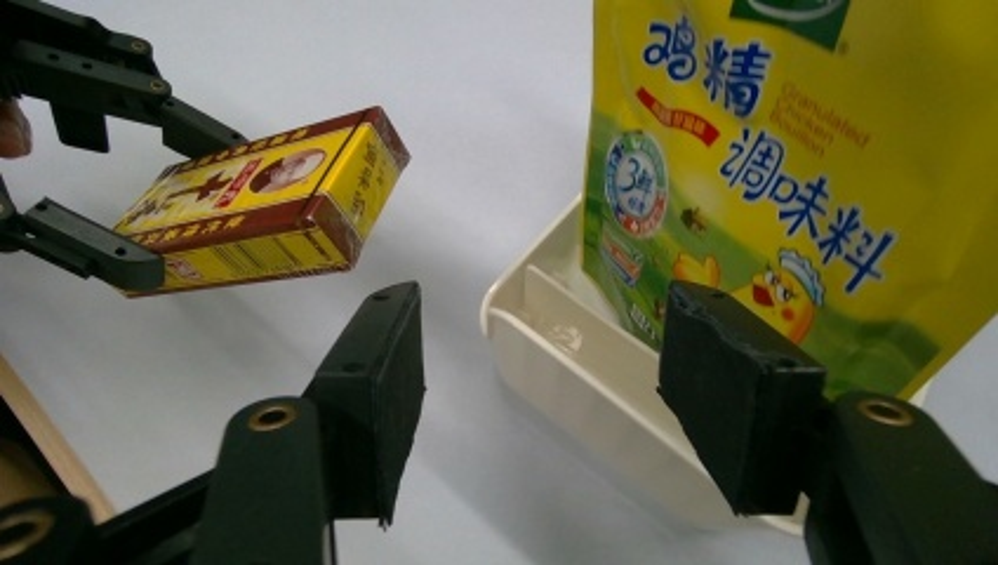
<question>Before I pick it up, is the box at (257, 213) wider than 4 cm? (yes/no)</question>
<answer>yes</answer>
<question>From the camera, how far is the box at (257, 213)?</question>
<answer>16.4 cm</answer>
